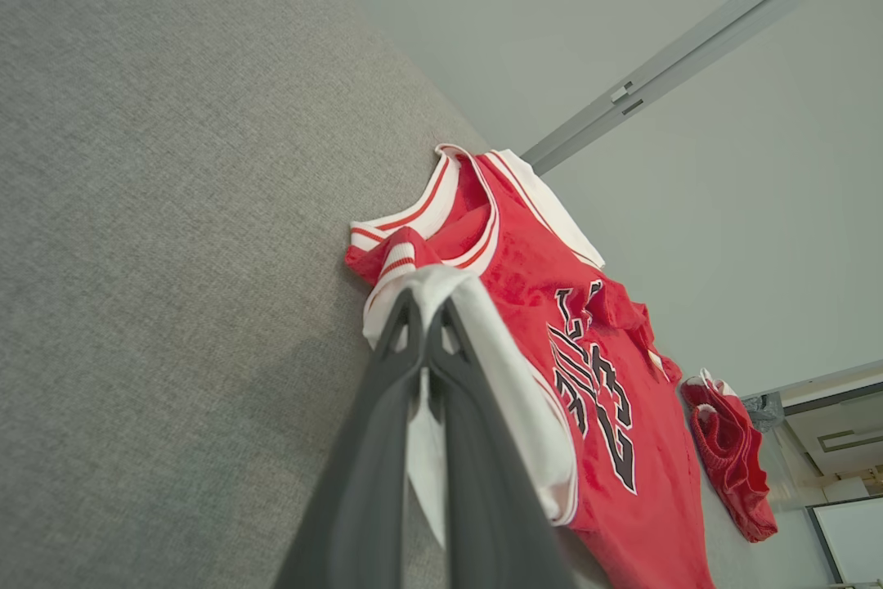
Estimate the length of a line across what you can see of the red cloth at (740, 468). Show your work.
Actual size ≈ 18.3 cm
Edge pixels: (702, 375), (768, 537)
Apparent size = sqrt((768 - 702)^2 + (537 - 375)^2) = 175 px
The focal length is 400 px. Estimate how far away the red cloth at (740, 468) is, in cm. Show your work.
Distance from the camera = focal length * actual size / apparent size = 400 * 18.3 / 175 = 41.8 cm
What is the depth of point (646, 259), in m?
0.846
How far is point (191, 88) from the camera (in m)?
0.173
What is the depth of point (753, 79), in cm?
58.7
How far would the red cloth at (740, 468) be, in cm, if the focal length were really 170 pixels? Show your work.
Distance from the camera = focal length * actual size / apparent size = 170 * 18.3 / 175 = 17.8 cm
